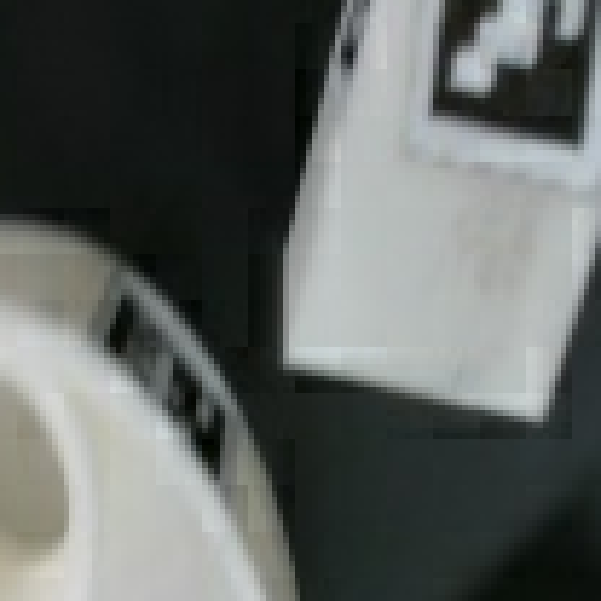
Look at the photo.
measured depth of pixel 361,511 ... 0.159 meters
measured depth of pixel 482,291 ... 0.118 meters
measured depth of pixel 297,592 ... 0.160 meters
measured depth of pixel 147,297 ... 0.150 meters
measured depth of pixel 14,135 ... 0.149 meters
measured depth of pixel 153,89 ... 0.148 meters
depth reading for pixel 164,199 ... 0.151 meters
